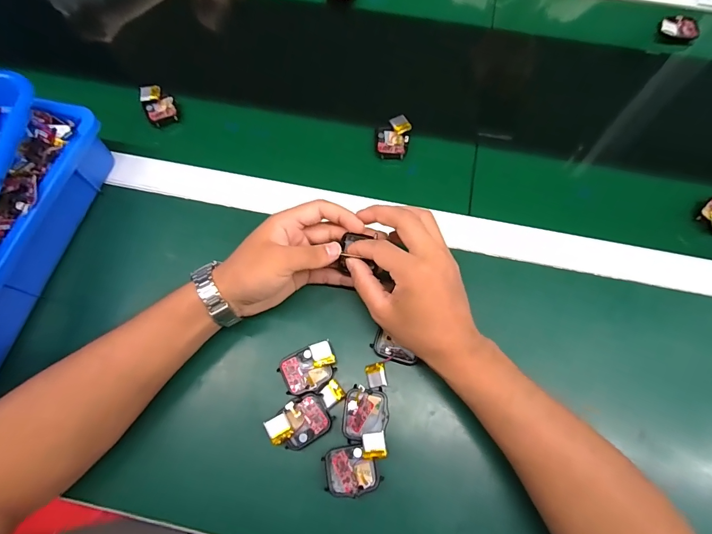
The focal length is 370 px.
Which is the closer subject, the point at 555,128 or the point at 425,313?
the point at 425,313

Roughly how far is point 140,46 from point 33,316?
1054 mm

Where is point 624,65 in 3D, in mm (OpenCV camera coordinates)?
(720, -536, 1006)

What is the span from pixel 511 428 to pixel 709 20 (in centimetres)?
67.7

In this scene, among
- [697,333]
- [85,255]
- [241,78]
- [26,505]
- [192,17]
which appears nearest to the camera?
[26,505]

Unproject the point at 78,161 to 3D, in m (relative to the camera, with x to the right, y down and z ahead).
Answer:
(-0.267, -0.101, 0.370)

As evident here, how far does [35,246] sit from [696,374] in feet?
2.051

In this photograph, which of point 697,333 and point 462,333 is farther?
point 697,333

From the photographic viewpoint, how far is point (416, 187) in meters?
0.423

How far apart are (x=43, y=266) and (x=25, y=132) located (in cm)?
12.3

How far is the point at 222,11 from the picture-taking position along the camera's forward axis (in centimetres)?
115.5

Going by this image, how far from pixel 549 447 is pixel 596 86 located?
117.0cm

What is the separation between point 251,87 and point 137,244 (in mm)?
1132

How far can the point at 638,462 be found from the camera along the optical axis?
30.4 cm

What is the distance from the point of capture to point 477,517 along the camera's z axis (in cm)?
29.1

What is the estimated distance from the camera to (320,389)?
0.331 m

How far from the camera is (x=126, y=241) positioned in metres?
0.419

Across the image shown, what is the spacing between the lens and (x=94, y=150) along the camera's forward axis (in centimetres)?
39.0

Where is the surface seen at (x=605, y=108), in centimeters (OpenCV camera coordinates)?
(72.2, -45.6, 108.1)

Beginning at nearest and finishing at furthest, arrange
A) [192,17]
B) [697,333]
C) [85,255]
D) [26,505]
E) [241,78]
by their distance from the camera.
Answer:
[26,505] → [697,333] → [85,255] → [192,17] → [241,78]

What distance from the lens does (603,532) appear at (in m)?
0.240

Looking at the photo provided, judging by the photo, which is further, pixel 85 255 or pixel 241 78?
pixel 241 78

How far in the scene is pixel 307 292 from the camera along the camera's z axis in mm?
371
